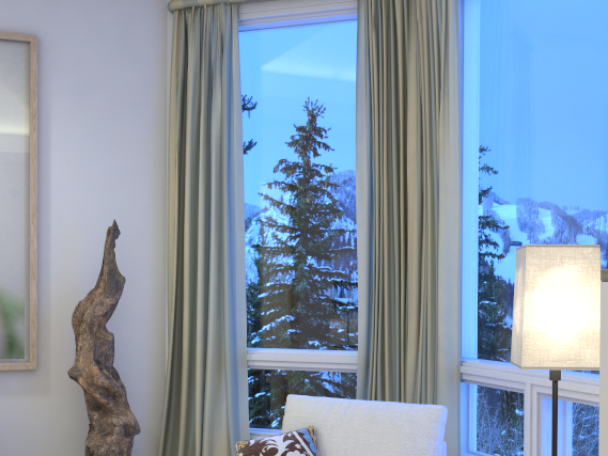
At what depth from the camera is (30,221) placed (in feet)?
13.8

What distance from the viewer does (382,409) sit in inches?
124

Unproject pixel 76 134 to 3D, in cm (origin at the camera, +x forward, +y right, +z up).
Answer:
(432, -101, 42)

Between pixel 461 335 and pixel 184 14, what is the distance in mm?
1930

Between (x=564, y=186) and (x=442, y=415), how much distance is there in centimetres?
87

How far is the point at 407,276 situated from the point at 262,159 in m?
0.91

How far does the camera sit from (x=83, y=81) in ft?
14.3

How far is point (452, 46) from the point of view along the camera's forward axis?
12.0 ft

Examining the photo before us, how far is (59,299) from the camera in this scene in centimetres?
424

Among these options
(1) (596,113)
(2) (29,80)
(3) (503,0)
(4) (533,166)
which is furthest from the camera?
(2) (29,80)

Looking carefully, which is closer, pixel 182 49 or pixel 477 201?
pixel 477 201

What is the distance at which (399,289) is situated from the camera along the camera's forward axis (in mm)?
3928

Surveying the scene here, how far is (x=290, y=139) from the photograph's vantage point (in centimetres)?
429

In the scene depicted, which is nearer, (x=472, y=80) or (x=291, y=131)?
(x=472, y=80)

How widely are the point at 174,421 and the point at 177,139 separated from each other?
1.29 m

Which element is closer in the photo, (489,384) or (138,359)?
(489,384)

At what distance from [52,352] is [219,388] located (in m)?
0.75

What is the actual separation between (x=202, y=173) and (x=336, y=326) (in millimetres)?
906

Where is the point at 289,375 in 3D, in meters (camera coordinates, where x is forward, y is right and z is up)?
(4.16, -0.07, -0.65)

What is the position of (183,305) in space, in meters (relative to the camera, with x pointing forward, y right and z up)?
(4.28, -0.54, -0.35)

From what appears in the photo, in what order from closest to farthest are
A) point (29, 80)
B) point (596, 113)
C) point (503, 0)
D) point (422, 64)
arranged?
1. point (596, 113)
2. point (503, 0)
3. point (422, 64)
4. point (29, 80)

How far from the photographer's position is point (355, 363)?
4.02m

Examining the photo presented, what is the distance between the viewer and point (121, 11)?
4.42 meters
